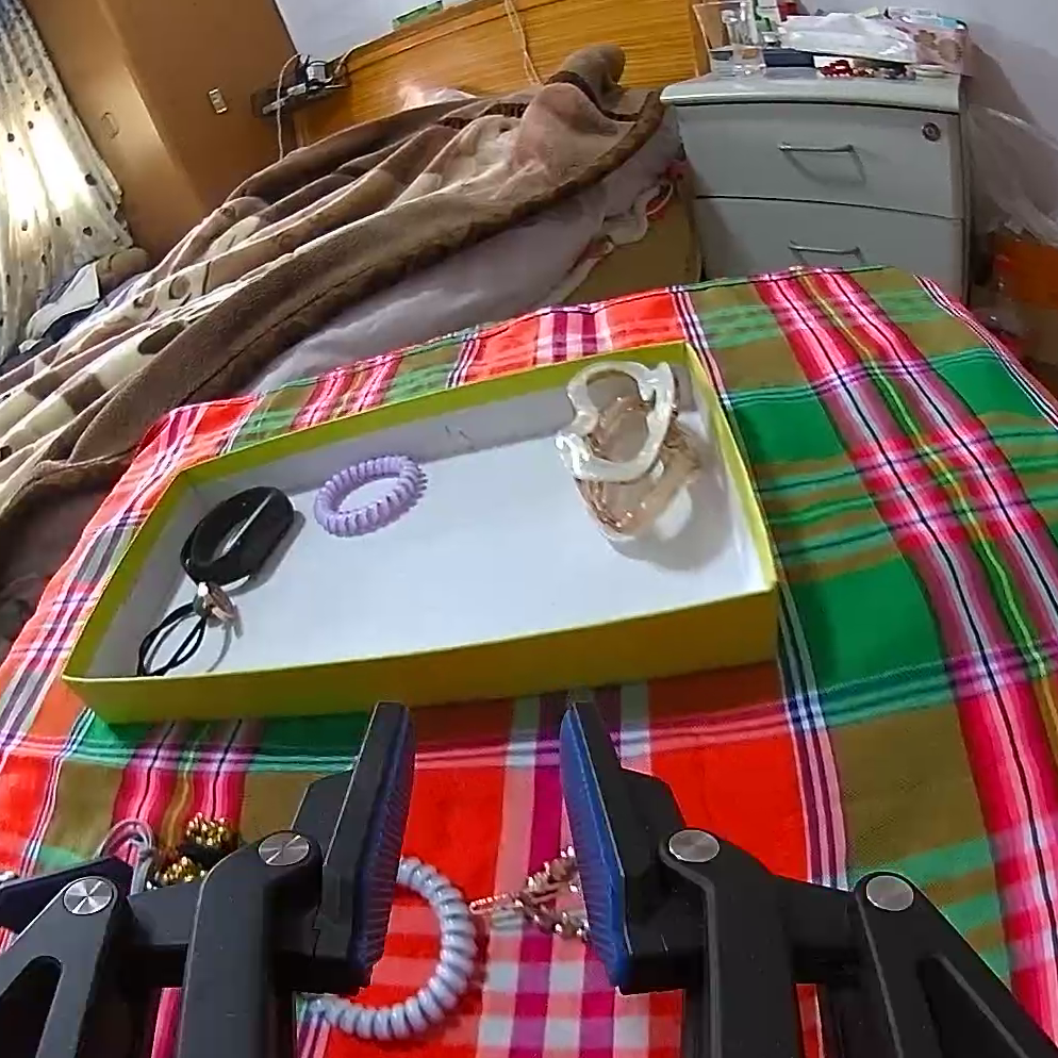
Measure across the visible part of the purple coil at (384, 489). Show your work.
Actual span ~ 5.6 cm
Endpoints: (314, 516), (424, 475)
Apparent span = sqrt((424 - 314)**2 + (516 - 475)**2) = 117 px
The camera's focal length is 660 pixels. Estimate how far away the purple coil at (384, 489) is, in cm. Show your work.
Depth = focal length * actual span / apparent span = 660 * 5.6 / 117 = 31.6 cm
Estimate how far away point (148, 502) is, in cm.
38.0
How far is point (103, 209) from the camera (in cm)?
197.6
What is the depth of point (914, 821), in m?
0.14
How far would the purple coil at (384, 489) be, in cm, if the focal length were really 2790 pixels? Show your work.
Depth = focal length * actual span / apparent span = 2790 * 5.6 / 117 = 133.5 cm
